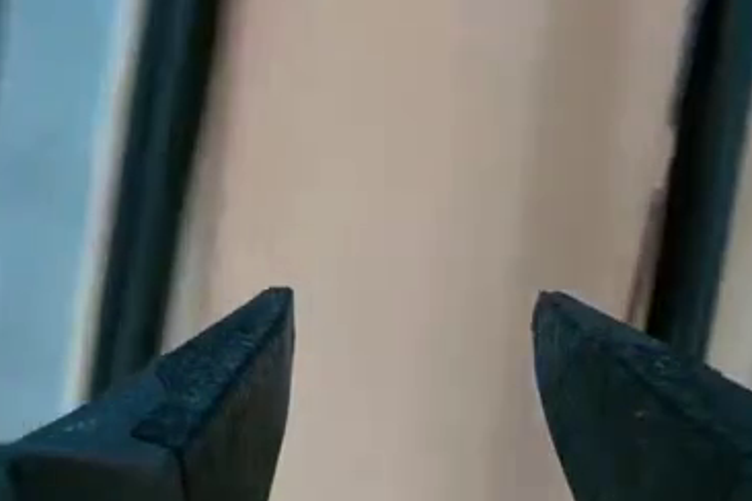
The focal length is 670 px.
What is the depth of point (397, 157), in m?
0.220
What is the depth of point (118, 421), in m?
0.064
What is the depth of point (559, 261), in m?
0.202
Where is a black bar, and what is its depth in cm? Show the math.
Location: (142, 294)
Edges: (129, 104), (200, 117)
Span in the image = √((200 − 129)² + (117 − 104)²) = 72 px
Physical span ≈ 2.8 cm
Depth = focal length × physical span / span in the image = 670 × 2.8 / 72 = 26.1 cm
